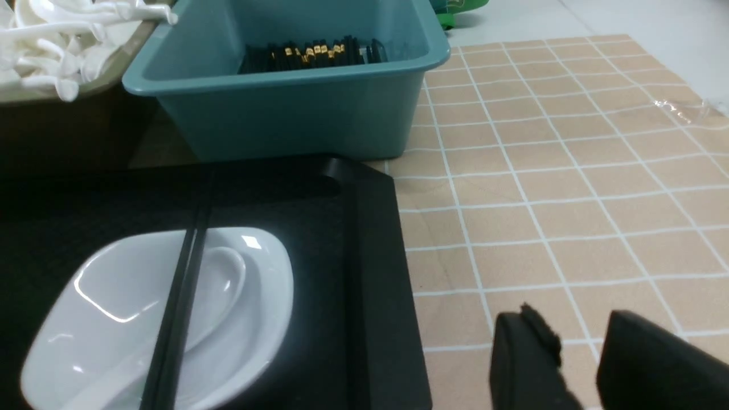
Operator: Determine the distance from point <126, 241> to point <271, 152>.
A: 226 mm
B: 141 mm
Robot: B
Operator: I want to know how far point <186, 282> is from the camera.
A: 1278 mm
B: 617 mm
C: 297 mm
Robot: C
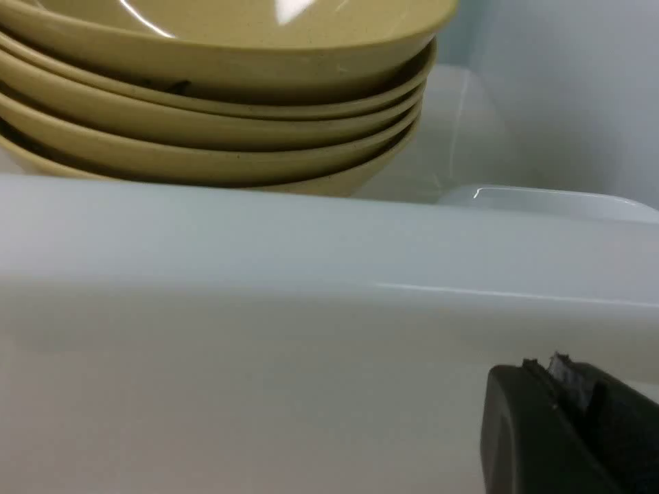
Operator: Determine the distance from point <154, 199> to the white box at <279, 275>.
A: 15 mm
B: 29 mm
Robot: B
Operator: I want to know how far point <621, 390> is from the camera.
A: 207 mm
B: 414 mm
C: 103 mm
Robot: C
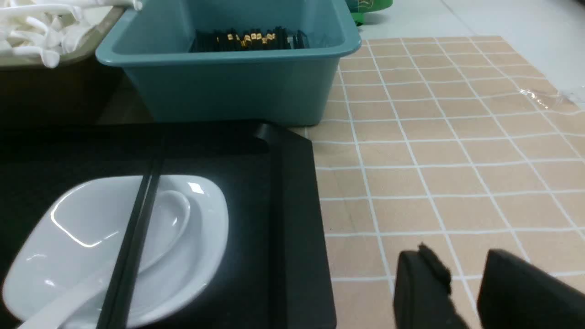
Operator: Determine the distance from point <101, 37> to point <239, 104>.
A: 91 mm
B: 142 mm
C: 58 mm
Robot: B
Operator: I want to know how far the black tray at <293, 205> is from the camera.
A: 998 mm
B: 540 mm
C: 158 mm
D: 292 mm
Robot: D
